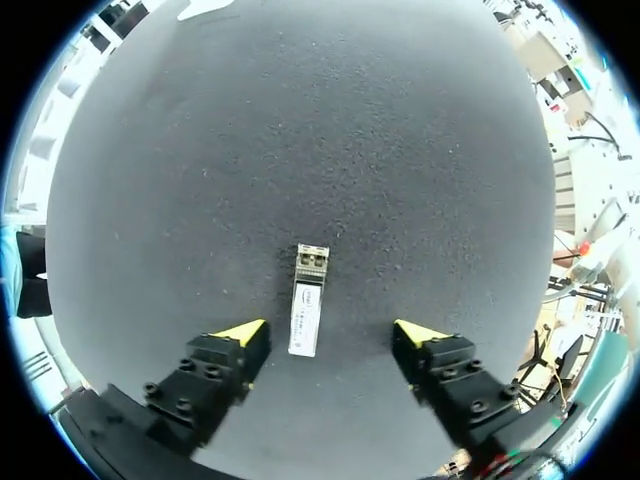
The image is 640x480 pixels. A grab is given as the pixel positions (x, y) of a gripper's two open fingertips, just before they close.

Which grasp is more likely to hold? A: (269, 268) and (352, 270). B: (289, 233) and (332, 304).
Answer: A

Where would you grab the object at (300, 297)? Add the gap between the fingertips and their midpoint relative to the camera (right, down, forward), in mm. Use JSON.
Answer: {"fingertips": [[270, 298], [343, 308]], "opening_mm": 36, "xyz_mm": [-11, 29, 97]}

